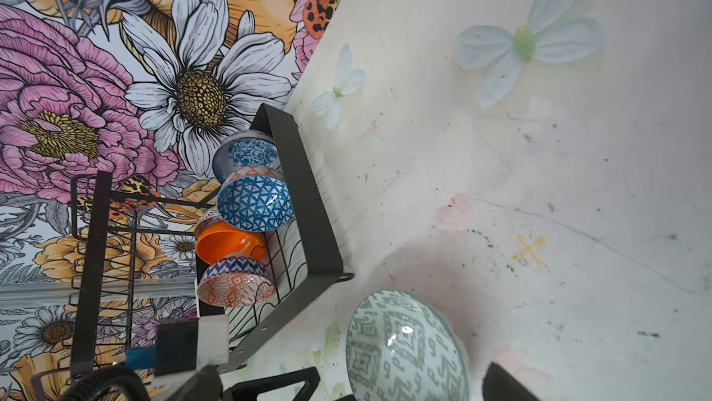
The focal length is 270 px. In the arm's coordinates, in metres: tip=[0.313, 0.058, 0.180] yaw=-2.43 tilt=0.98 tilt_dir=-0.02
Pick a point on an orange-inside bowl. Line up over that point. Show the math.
Orange-inside bowl: at (223, 239)
Where the gripper would land: (508, 314)
Gap right in the image ≈ -0.417 m
Gap up in the image ≈ 0.077 m
Image right, in the arm's axes = (cos(yaw), sin(yaw)) = (cos(-2.43), sin(-2.43)) = (-0.757, -0.653)
Image up, in the arm's axes = (-sin(yaw), cos(yaw)) = (0.653, -0.757)
Move = gap right × image right + gap up × image up = -0.417 × (-0.757, -0.653) + 0.077 × (0.653, -0.757) = (0.366, 0.214) m
New position = tip + move = (0.313, 0.058) + (0.366, 0.214) = (0.679, 0.272) m
Length of the move = √(0.366² + 0.214²) = 0.424 m
Lined up to begin with (within 0.02 m)? 0.424 ≥ 0.02, so no
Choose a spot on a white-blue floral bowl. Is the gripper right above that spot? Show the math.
White-blue floral bowl: at (406, 369)
Where the gripper would land: (508, 314)
Gap right in the image ≈ -0.089 m
Gap up in the image ≈ -0.057 m
Image right, in the arm's axes = (cos(yaw), sin(yaw)) = (cos(-2.43), sin(-2.43)) = (-0.757, -0.653)
Image up, in the arm's axes = (-sin(yaw), cos(yaw)) = (0.653, -0.757)
Move = gap right × image right + gap up × image up = -0.089 × (-0.757, -0.653) + (-0.057) × (0.653, -0.757) = (0.030, 0.101) m
New position = tip + move = (0.313, 0.058) + (0.030, 0.101) = (0.343, 0.159) m
Length of the move = √(0.030² + 0.101²) = 0.105 m
Lined up (within 0.02 m)? 0.105 ≥ 0.02, so no
